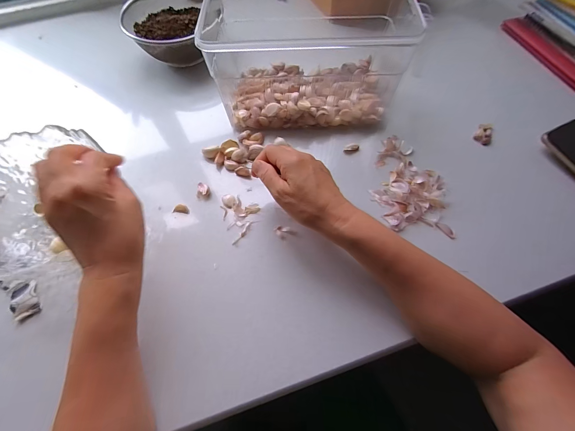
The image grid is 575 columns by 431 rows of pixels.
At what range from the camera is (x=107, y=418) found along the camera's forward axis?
0.742 feet

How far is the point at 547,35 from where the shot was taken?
516mm

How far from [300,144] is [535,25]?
530 mm

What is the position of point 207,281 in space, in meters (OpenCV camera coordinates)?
(-0.100, 0.083, 0.334)

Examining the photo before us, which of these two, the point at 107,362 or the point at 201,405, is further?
the point at 201,405

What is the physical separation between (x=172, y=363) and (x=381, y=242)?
0.26m

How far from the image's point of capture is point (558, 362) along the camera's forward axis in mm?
244

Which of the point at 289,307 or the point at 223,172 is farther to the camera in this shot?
the point at 223,172

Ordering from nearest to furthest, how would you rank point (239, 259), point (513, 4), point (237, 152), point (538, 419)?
1. point (538, 419)
2. point (239, 259)
3. point (237, 152)
4. point (513, 4)

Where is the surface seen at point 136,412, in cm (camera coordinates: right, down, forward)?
(-13.8, 18.0, 24.3)

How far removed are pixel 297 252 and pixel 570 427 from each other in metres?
0.27

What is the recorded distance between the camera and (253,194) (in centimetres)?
39.0

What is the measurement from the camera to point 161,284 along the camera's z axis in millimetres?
329

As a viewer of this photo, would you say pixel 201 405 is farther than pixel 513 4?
No

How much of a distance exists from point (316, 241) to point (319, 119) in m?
0.20

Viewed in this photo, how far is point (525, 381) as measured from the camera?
0.24m

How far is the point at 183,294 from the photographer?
1.067 feet

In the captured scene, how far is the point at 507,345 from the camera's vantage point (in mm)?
247

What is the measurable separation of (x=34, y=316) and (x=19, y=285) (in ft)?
0.17

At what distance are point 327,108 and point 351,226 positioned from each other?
23.4cm

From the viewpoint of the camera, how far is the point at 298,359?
0.29m

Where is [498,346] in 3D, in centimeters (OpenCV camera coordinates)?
(19.7, 12.3, 24.8)

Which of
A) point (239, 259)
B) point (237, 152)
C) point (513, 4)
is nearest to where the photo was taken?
point (239, 259)
